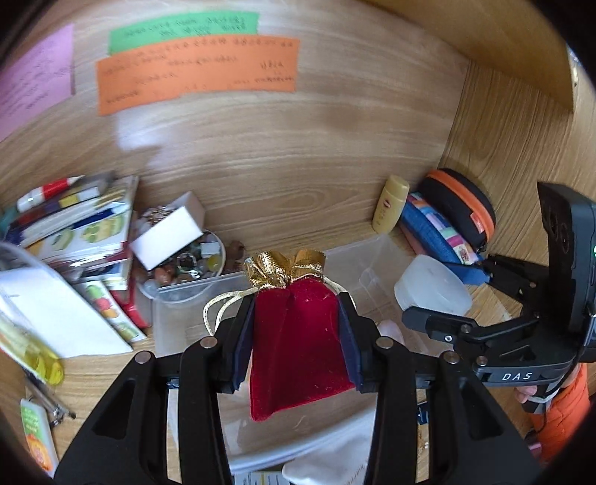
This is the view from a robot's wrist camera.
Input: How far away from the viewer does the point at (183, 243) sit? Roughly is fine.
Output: 0.19m.
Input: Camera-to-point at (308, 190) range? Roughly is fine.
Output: 0.31m.
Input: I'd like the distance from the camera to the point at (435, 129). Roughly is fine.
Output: 0.31m.
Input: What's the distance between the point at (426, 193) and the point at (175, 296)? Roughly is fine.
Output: 0.40m.
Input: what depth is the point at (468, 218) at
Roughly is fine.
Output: 0.28m.
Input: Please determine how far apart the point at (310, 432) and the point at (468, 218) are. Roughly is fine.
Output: 0.35m.
